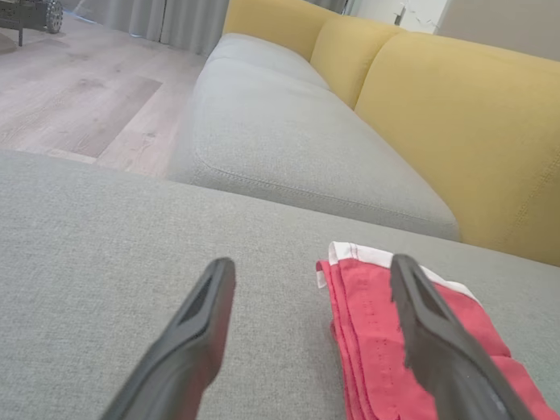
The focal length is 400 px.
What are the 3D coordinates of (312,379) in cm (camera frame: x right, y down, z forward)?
(2.1, 11.2, 25.4)

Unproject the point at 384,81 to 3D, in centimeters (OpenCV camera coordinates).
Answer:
(38.8, -47.3, 145.8)

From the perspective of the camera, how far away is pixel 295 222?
45.8 cm

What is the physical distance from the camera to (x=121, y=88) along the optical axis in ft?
6.61

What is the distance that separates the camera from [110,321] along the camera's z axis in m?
0.26

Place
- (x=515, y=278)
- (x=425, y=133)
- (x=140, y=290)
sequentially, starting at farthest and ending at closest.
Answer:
(x=425, y=133)
(x=515, y=278)
(x=140, y=290)

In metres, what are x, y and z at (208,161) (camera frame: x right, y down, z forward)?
(-0.116, -0.079, 0.662)

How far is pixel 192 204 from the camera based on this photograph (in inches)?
17.07

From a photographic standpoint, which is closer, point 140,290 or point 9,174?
point 140,290

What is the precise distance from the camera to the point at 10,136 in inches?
49.10

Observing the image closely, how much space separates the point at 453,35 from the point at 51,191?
178.0cm

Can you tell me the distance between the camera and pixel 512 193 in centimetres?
72.7

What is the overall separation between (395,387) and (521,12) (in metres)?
1.50

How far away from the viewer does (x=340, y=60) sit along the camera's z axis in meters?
2.04

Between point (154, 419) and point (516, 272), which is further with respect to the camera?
point (516, 272)

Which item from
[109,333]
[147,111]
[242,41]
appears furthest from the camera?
[242,41]

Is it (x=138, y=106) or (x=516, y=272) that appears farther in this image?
(x=138, y=106)

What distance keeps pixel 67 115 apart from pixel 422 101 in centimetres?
125.7

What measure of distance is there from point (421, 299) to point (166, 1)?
3.89 meters

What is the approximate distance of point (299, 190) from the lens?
0.67 m

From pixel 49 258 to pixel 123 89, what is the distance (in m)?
1.92

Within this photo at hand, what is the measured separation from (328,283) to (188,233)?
157mm

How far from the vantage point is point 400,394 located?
213mm
